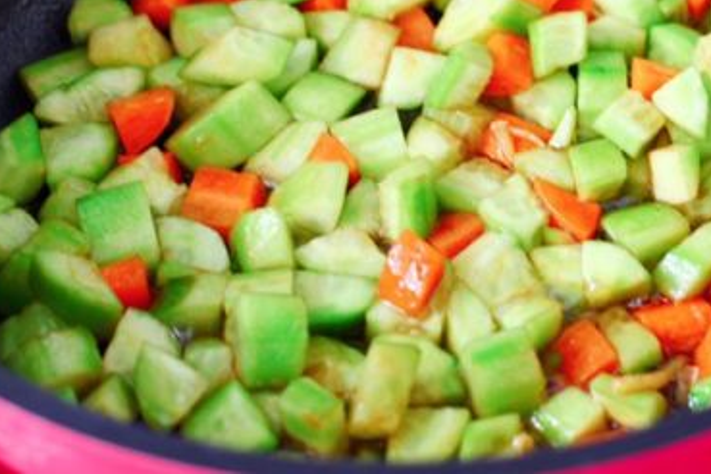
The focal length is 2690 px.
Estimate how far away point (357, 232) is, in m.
0.531
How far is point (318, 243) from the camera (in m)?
0.528
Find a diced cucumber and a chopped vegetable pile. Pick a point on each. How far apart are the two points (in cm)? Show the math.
Diced cucumber: pixel (230, 128), depth: about 54.8 cm
Chopped vegetable pile: pixel (413, 166), depth: about 54.1 cm
Offset across the image: about 3.8 cm
Depth offset = 54.8 - 54.1 = 0.7 cm
Straight-line distance = sqrt(offset across the image^2 + depth offset^2) = sqrt(3.8^2 + 0.7^2) = 3.9 cm
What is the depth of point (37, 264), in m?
0.515
